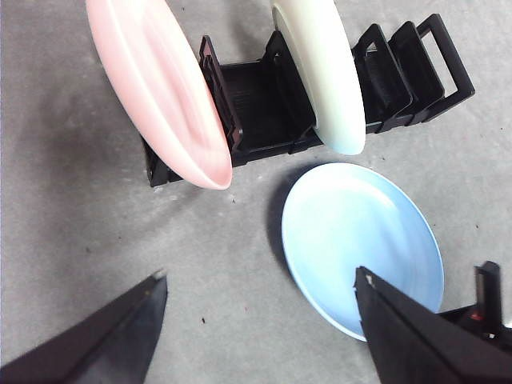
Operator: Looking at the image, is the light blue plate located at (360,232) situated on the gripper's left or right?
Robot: right
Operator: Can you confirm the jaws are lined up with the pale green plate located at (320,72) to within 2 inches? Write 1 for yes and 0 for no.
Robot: 0
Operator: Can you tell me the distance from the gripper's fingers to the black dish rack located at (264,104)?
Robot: ~13.0 inches
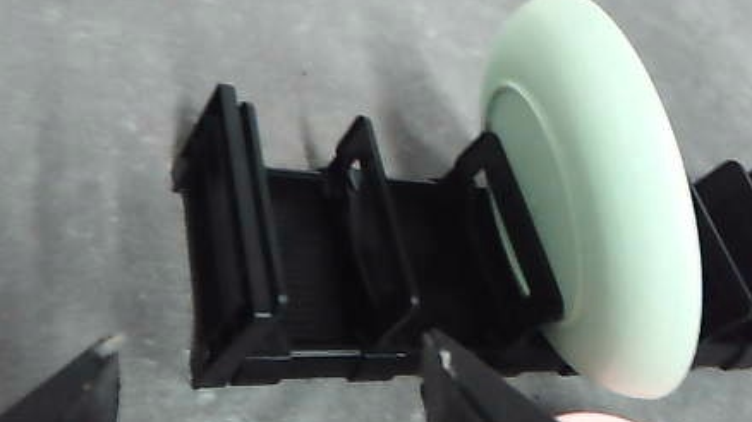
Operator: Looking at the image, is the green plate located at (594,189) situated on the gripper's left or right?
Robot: right
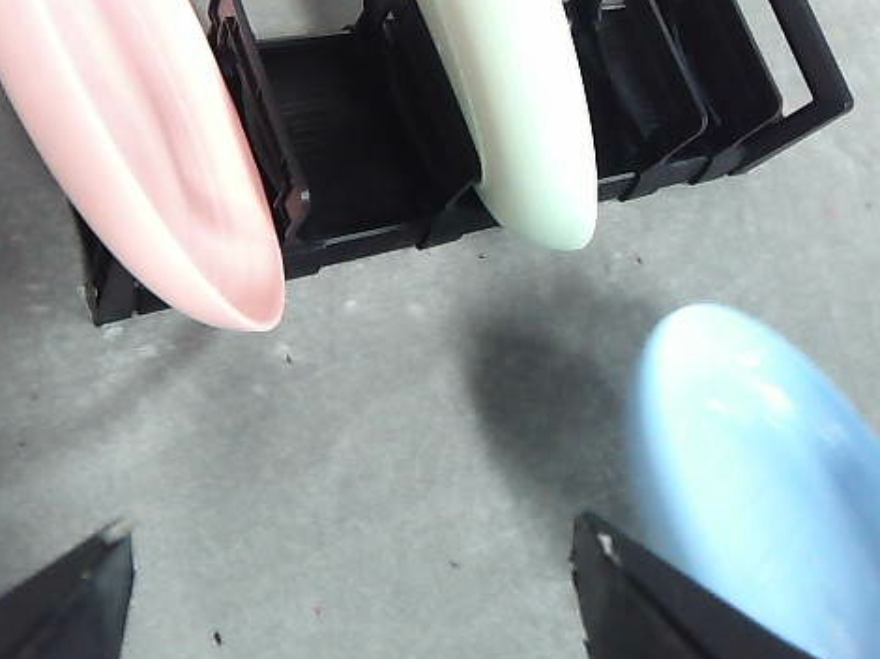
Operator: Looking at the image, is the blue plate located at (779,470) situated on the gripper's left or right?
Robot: right
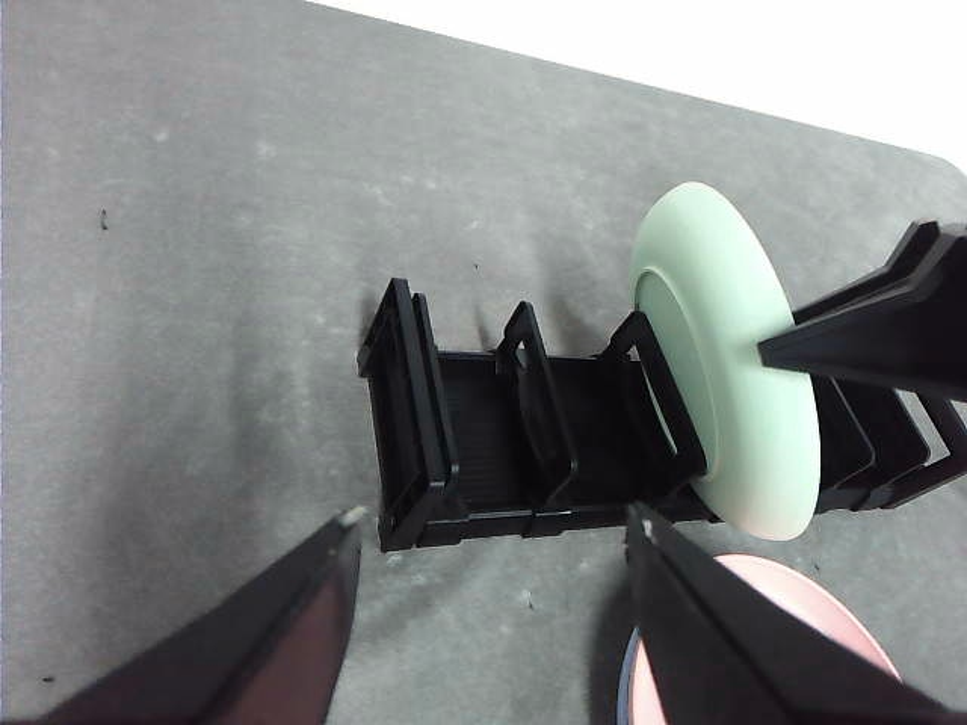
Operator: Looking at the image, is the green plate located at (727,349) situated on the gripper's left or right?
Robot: right
